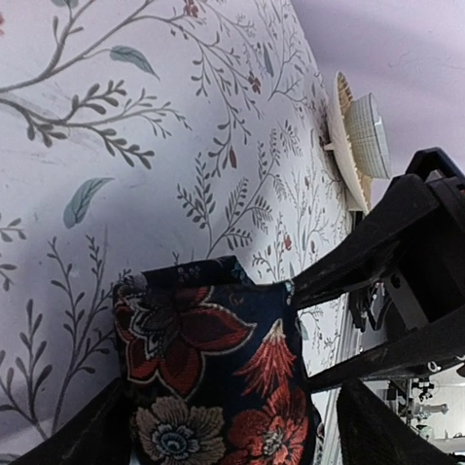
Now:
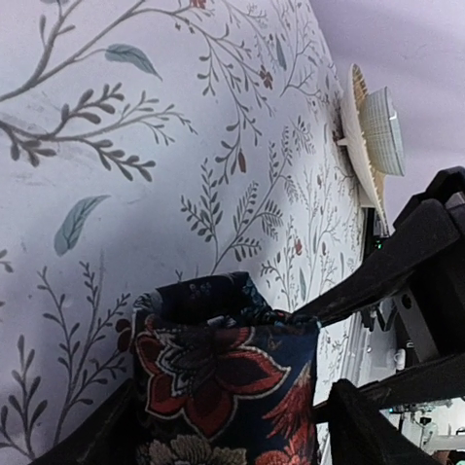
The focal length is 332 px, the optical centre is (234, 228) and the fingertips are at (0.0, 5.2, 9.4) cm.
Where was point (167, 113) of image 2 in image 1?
[164, 109]
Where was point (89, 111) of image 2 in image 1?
[95, 102]
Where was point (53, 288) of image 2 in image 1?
[62, 257]
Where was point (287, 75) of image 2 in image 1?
[274, 81]
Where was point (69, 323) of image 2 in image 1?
[75, 291]
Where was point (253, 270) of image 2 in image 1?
[244, 259]
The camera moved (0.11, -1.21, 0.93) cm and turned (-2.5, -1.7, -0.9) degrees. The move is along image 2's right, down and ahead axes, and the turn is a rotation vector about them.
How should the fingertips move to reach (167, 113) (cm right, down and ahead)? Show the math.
Same point in image 1: (164, 109)
Lens distortion: small
Without the rotation = (164, 109) rotated by (2.5, 1.7, 0.9) degrees = (175, 92)
Parallax in y = 92 - 113 = -21 px
Pixels from centre = 92 - 228 = -136 px
Depth = (focal length · move down - pixels from centre · move ahead) / parallax = (332 · (-1.21) - (-136) · 0.93) / (-21) = (-401.72 - (-126.48)) / (-21) = -275.24 / (-21) = 13.1 cm
Right of the camera ≈ -2.8 cm
Down from the camera ≈ -4.8 cm
From the fingertips = (right, down, depth) - fingertips = (-2.8, -4.8, 13.1) - (0.0, 5.2, 9.4) = (-2.8, -10.0, 3.7) cm
Is that point where the fingertips would close? no
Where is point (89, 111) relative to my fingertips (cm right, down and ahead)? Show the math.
Same point in image 1: (95, 102)
Lens distortion: too large to triangulate
Depth by eye ≈ 9.2 cm
Right of the camera ≈ -4.5 cm
Down from the camera ≈ -3.6 cm
From the fingertips = (right, down, depth) - fingertips = (-4.5, -3.6, 9.2) - (0.0, 5.2, 9.4) = (-4.5, -8.8, -0.2) cm
Is that point where the fingertips would close? no
